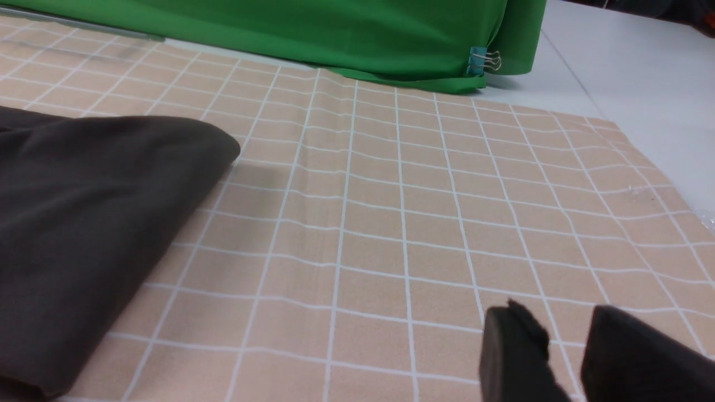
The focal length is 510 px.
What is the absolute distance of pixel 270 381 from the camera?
0.26m

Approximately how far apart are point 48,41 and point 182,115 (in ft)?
0.78

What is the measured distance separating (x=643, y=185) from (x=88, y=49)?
0.61 meters

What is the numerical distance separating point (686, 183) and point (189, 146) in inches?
18.40

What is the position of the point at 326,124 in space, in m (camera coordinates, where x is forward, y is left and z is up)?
(0.511, 0.042, 0.086)

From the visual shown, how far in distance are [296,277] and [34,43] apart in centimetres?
47.7

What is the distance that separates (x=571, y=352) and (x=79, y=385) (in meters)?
0.27

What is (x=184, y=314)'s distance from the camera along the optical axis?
289 mm

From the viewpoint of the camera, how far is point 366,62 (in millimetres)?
620

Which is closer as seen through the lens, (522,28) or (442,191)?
(442,191)

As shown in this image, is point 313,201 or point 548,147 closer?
point 313,201

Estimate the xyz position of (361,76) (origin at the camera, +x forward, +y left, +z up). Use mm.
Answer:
(619, 9, 163)

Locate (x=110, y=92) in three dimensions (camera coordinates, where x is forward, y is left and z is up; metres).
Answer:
(0.504, 0.254, 0.117)

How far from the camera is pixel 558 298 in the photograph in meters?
0.34

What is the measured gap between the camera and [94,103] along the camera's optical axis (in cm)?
48.3

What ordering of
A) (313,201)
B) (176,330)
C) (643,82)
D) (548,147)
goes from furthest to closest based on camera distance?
(643,82), (548,147), (313,201), (176,330)

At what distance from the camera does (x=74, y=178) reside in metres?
0.33

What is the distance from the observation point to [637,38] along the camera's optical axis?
98.9 centimetres

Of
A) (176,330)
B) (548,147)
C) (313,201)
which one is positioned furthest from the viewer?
(548,147)

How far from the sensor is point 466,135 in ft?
1.75

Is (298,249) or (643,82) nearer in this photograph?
(298,249)

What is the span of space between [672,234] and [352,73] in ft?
1.26

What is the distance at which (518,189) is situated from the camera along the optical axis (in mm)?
456
